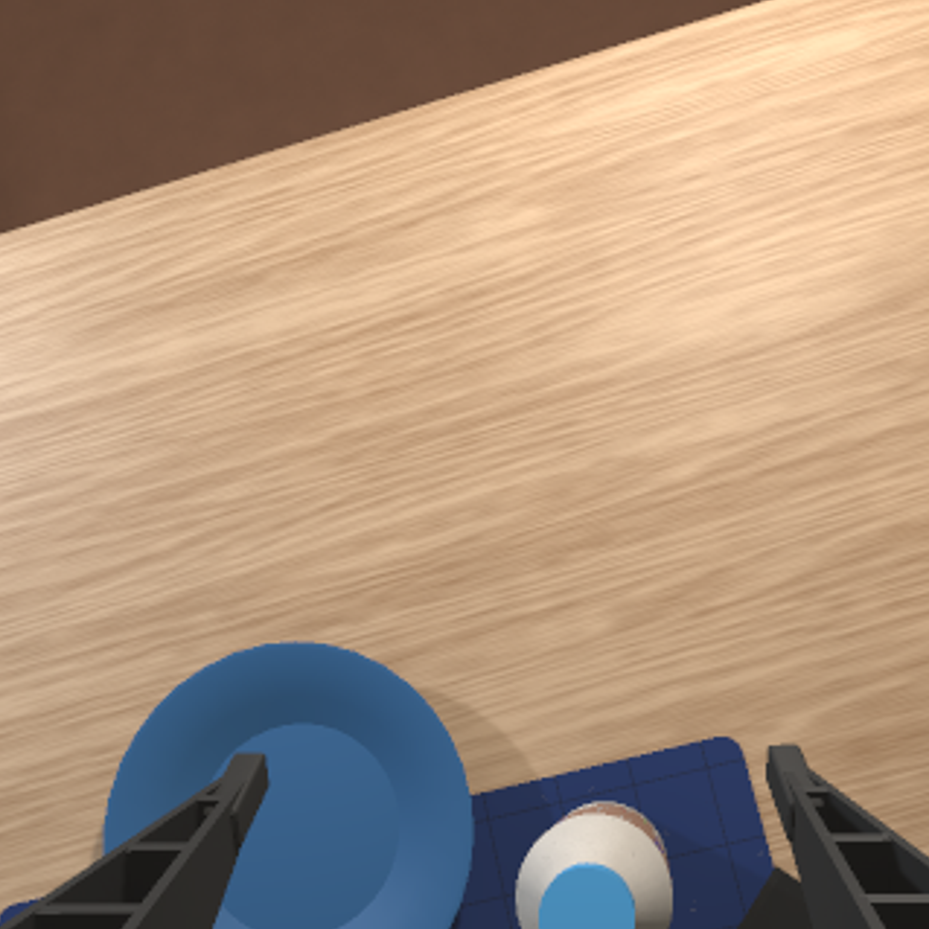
Prompt: For the TCP to reach the bottle, what translation is needed in the TCP frame? Reply in plain English.
Response: Along the gripper's own axes, the bottle is offset from the fingertips by 2.0 cm right, 11.9 cm down and 11.8 cm forward.

Prompt: Which direction and how far sideways to align the fingertips with the plate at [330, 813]? Reply in plain English.
Response: Lining my fingers up with the plate takes a sideways move of 9.5 cm left.

Prompt: Wrist camera view: which way, up or down, to aim the gripper at the plate? Reply in plain English.
Response: In the wrist camera frame, the gripper points at the plate by going down.

Prompt: The point at [668, 120] — how far ahead of the fingertips along the approach axis? Reply in plain English.
Response: Counting only the direction the gripper points, the point at [668, 120] is ahead of the jaw tips by 42.5 cm.

Prompt: Tell me whether the point at [668, 120] is left or right of the end effector. Reply in plain English.
Response: For alignment with the point at [668, 120], the direction of travel is right.

Prompt: Which side would I find the point at [589, 350] on relative to my fingers, left or right? Reply in plain English.
Response: For alignment with the point at [589, 350], the direction of travel is right.

Prompt: Does the TCP fall short of the plate after 20 cm along its heading? Write 1 for yes and 0 for no.
Response: 1

Prompt: Is the target, the point at [848, 569], left or right of where the fingers are? Reply in plain English.
Response: Relative to my fingers, the point at [848, 569] is on my right.

